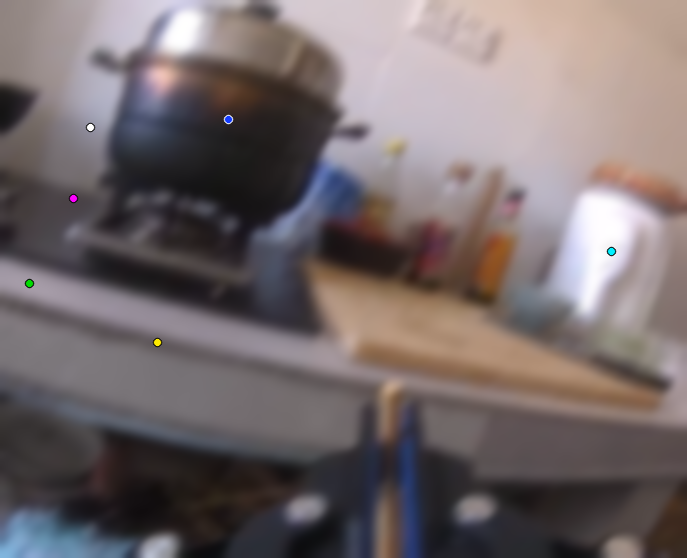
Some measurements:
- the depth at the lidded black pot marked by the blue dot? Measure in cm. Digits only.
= 46.0
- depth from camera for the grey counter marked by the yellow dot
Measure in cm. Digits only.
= 32.1
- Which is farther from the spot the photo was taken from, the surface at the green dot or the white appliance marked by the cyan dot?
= white appliance marked by the cyan dot
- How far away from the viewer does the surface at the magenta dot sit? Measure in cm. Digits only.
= 67.3
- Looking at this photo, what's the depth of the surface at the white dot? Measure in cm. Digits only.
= 78.1
